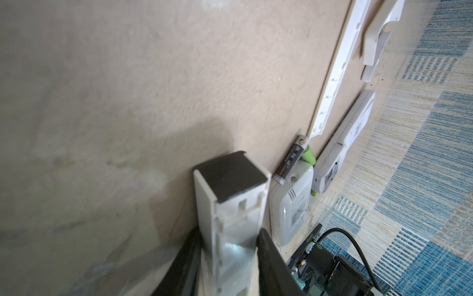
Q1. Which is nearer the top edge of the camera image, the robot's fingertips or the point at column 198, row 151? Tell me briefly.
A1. The point at column 198, row 151 is nearer the top of the camera image than the robot's fingertips.

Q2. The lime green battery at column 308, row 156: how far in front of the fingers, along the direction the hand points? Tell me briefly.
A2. About 6.8 cm, forward only.

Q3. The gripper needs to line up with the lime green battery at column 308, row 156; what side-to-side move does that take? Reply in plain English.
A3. 7.6 cm right to line up with the lime green battery at column 308, row 156.

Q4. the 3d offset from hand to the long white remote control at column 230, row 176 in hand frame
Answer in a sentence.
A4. I'd say 0.2 cm right, 4.4 cm up and 0.5 cm back.

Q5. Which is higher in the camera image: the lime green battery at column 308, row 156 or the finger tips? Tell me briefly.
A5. In the camera image, the lime green battery at column 308, row 156 appears higher than the finger tips.

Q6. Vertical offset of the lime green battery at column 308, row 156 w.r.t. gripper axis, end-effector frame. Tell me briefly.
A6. A correction of 0.9 cm up.

